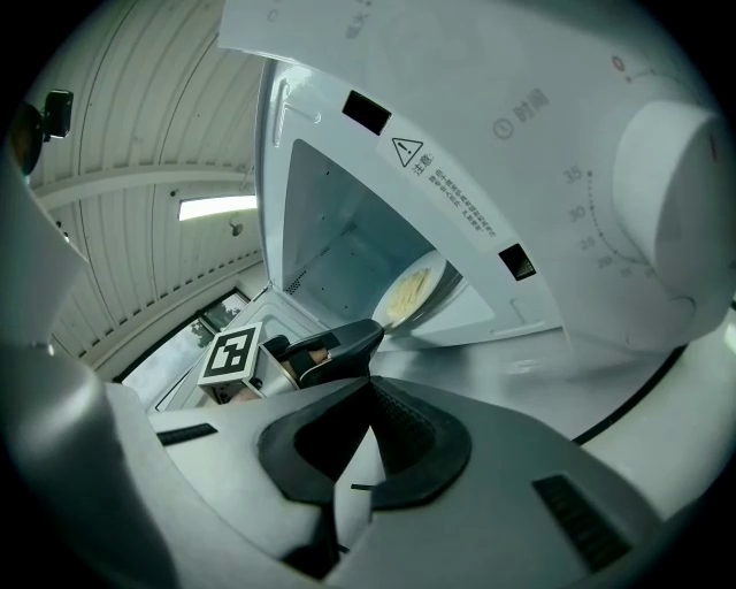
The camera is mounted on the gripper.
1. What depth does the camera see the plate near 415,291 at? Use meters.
Roughly 0.228 m.
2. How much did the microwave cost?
I can't tell what the microwave cost from this photo.
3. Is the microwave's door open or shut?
Open
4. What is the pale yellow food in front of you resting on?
A white plate
